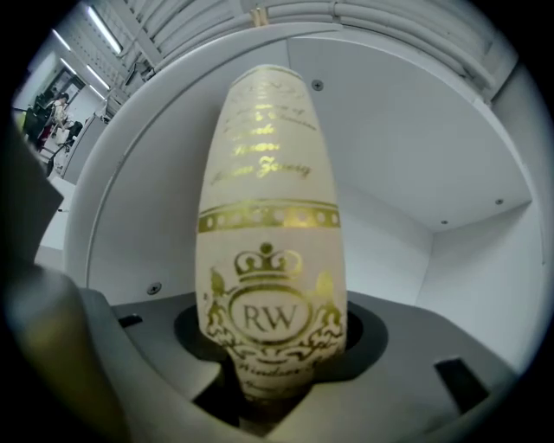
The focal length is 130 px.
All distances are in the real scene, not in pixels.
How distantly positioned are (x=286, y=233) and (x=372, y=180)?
25.3 centimetres

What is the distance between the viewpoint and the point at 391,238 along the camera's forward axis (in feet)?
0.74

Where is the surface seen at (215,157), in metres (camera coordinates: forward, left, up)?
(0.066, 0.035, 0.035)

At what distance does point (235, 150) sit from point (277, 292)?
7.1 centimetres

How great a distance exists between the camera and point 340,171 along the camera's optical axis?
0.795 feet

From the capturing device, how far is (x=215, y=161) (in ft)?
0.21

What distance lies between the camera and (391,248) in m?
0.22

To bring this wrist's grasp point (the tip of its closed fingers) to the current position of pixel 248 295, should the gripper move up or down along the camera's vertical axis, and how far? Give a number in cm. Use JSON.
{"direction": "up", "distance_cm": 2.3}

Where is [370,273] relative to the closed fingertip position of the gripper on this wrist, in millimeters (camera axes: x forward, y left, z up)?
(112, -193, -54)

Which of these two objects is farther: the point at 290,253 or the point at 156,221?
the point at 156,221

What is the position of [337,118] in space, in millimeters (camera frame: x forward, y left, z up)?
(146, -82, 141)

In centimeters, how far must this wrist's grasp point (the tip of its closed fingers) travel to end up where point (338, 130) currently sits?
21.8

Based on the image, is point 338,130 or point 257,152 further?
point 338,130

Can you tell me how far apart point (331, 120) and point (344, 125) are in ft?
0.06

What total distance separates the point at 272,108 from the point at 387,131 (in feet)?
0.53

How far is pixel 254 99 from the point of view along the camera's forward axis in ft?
0.23

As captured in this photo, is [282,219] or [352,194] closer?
[282,219]

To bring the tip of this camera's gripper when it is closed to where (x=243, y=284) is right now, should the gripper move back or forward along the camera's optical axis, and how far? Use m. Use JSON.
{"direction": "back", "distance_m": 0.058}

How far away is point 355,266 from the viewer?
0.750 feet

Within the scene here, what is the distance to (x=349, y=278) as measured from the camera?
226 mm

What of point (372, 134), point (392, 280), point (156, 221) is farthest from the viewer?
point (392, 280)

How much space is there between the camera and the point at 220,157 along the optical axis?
2.57 inches

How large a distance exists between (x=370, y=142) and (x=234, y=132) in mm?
190

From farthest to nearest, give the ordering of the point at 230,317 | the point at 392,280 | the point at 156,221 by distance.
the point at 392,280 > the point at 156,221 > the point at 230,317

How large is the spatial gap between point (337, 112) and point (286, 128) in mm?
140

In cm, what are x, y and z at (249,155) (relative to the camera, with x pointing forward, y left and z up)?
(6.1, 1.4, 3.3)

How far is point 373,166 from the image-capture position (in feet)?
0.60
